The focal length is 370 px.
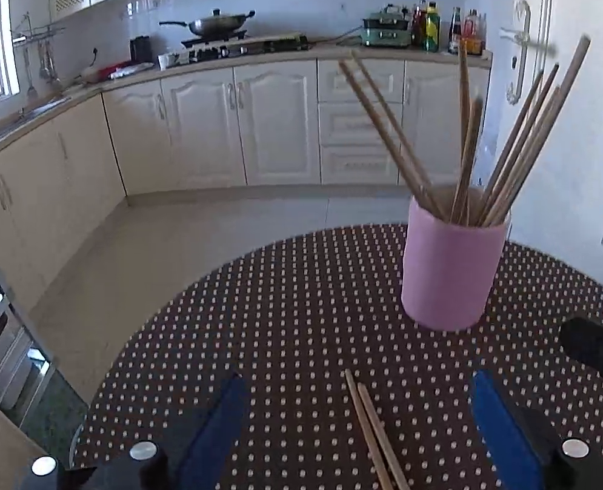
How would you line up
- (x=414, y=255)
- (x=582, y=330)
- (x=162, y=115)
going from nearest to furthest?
(x=582, y=330) < (x=414, y=255) < (x=162, y=115)

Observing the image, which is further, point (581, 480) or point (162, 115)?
point (162, 115)

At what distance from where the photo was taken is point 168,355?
310mm

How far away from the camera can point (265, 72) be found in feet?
5.346

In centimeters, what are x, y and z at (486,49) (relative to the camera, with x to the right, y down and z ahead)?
(84.4, -97.5, 148.2)

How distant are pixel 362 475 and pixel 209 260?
1.403 meters

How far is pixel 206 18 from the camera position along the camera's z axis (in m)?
1.700

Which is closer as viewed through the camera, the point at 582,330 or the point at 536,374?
the point at 582,330

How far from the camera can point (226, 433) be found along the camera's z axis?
9.5cm

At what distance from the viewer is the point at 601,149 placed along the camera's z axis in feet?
1.428

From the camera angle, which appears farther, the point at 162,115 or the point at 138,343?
the point at 162,115

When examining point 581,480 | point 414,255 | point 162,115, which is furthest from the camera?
point 162,115

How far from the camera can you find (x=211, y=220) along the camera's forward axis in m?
1.820

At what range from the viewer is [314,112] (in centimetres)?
171.5

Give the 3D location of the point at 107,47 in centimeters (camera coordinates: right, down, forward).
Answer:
(-135.8, -134.4, 204.3)

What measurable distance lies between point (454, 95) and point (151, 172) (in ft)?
5.399

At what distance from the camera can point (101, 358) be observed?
3.770 ft

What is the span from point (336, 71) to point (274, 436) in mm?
1647

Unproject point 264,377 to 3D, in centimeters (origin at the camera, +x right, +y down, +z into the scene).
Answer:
(-3.1, 10.3, 28.4)

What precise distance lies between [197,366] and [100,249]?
1.703 m

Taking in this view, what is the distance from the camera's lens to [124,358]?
1.010 ft

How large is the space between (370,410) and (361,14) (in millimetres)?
2143

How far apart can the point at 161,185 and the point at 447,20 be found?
182.7cm
